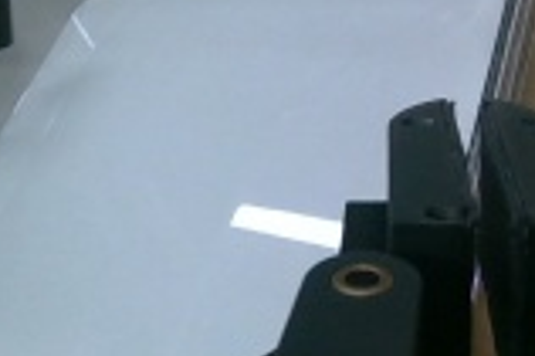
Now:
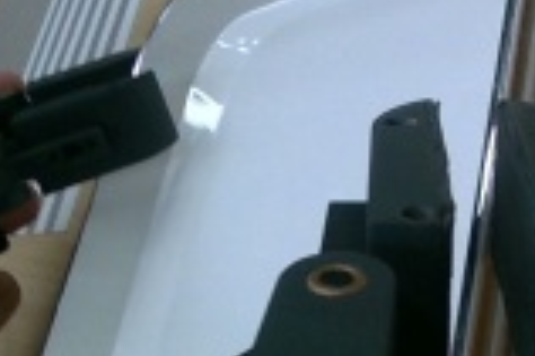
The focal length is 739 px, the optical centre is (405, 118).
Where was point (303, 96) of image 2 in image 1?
[219, 67]
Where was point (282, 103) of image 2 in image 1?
[192, 67]
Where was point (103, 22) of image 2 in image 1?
out of view
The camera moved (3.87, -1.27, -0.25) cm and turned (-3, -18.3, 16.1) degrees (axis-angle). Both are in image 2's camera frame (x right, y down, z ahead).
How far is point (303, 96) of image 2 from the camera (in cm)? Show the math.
In image 1: (219, 67)
Lens distortion: small
Without the rotation = (219, 67) rotated by (3, 18.3, -16.1) degrees = (444, 50)
Disparity in x = 444 - 303 = 141 px
Pixels from centre = 444 - 405 = 39 px
Depth = (focal length × move right - pixels from centre × move ahead) / disparity = (739 × 3.87 - 39 × (-0.25)) / 141 = (2859.93 - (-9.75)) / 141 = 2869.68 / 141 = 20.4 cm
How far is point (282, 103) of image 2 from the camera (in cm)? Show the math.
In image 1: (192, 67)
Lens distortion: small
Without the rotation = (192, 67) rotated by (3, 18.3, -16.1) degrees = (420, 58)
Disparity in x = 420 - 282 = 138 px
Pixels from centre = 420 - 405 = 15 px
Depth = (focal length × move right - pixels from centre × move ahead) / disparity = (739 × 3.87 - 15 × (-0.25)) / 138 = (2859.93 - (-3.75)) / 138 = 2863.68 / 138 = 20.8 cm
